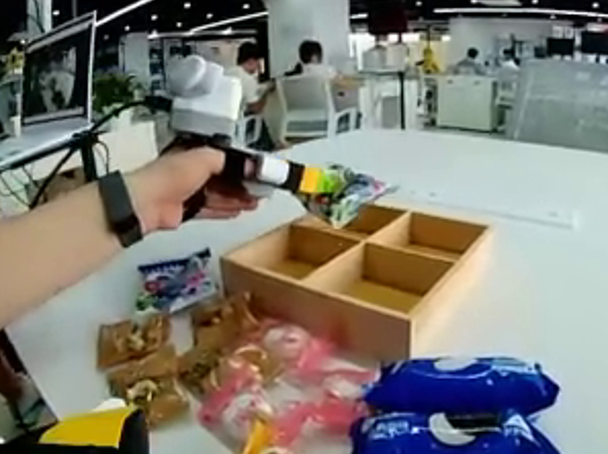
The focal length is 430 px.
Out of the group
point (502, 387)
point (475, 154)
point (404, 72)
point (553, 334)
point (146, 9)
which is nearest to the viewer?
point (502, 387)

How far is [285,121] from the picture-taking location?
3.52 meters

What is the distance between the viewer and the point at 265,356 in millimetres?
304

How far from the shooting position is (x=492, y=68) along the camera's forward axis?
16.083 feet

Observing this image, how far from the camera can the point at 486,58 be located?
16.204 feet

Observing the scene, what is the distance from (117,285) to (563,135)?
134.0cm

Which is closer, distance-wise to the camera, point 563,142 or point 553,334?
point 553,334

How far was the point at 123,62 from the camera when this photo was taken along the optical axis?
555.6cm

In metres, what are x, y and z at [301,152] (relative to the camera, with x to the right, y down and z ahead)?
(-0.008, -0.186, 1.073)

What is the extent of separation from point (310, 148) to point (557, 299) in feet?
2.74

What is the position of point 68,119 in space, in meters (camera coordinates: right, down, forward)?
(-0.525, -0.226, 0.825)

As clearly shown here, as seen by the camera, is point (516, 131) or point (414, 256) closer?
point (414, 256)

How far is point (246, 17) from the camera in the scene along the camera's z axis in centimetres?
524.4

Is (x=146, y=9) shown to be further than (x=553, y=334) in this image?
Yes

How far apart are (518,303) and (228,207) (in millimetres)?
307

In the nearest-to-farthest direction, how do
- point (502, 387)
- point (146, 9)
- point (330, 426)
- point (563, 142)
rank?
1. point (502, 387)
2. point (330, 426)
3. point (563, 142)
4. point (146, 9)

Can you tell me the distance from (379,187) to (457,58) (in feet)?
17.80

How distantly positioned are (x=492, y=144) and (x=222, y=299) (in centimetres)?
91.8

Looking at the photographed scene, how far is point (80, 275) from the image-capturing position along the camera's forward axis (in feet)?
1.13

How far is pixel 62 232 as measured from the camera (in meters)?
0.32

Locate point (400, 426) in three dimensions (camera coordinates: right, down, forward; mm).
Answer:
(46, 103, 201)

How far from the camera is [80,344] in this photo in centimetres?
36.1

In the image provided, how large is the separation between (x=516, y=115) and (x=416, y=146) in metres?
0.58
